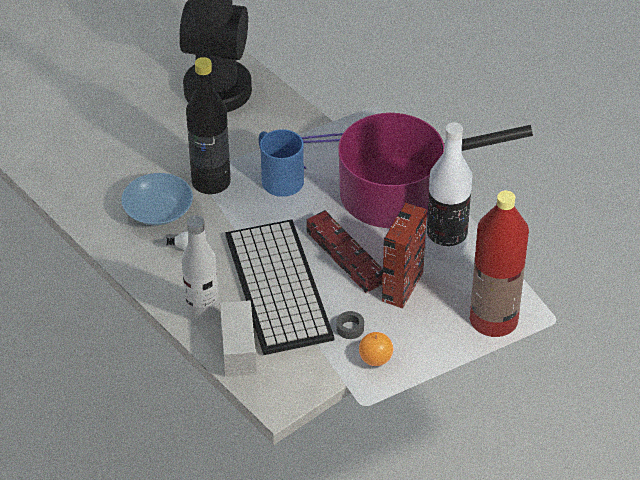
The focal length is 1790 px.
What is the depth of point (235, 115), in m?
3.59
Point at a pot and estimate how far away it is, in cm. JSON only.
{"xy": [396, 163], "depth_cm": 348.4}
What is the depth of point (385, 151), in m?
3.49
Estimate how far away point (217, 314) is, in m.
3.22
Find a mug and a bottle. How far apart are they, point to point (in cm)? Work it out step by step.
Mug: pixel (282, 162), depth ≈ 336.2 cm
Bottle: pixel (449, 200), depth ≈ 319.5 cm
Offset in the image plane ≈ 31.2 cm
Depth offset = 336.2 - 319.5 = 16.7 cm
Distance = sqrt(offset in the image plane^2 + depth offset^2) = sqrt(31.2^2 + 16.7^2) = 35.4 cm
